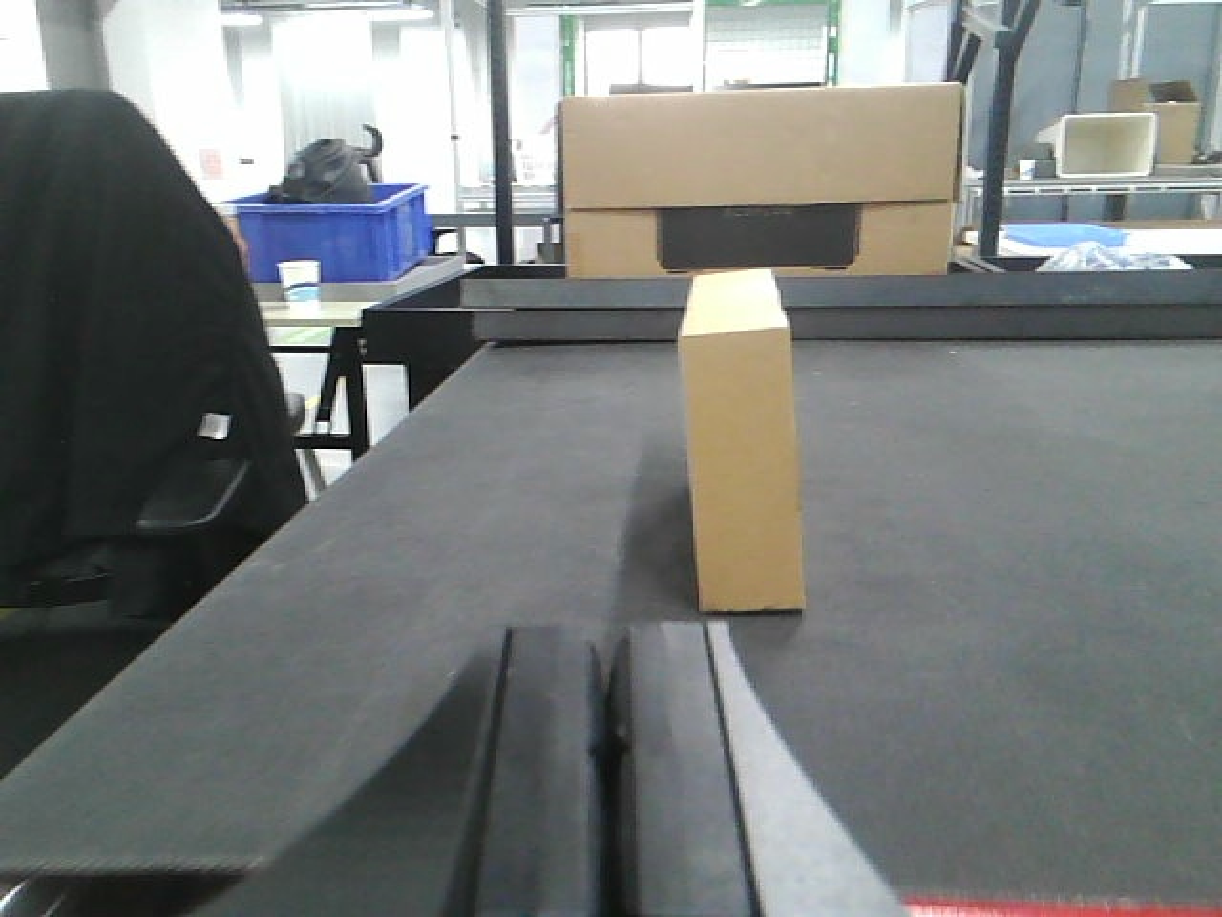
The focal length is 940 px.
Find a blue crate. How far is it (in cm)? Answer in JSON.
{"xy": [379, 239], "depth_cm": 177.5}
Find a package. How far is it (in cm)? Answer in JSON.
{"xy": [736, 352], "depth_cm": 44.9}
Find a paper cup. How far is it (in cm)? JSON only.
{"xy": [298, 276], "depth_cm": 167.6}
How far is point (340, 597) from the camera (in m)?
0.528
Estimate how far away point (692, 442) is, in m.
0.464
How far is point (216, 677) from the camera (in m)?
0.451
